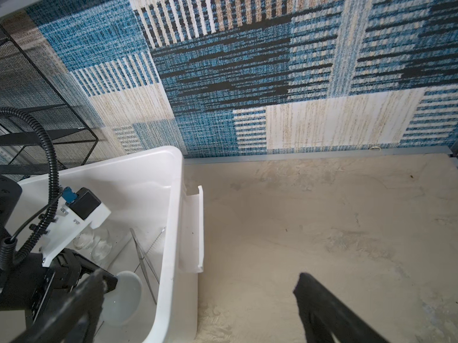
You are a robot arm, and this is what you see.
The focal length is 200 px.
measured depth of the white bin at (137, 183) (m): 0.329
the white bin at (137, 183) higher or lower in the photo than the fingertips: higher
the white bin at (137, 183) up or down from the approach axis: down
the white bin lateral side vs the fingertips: left
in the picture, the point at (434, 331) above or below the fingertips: below
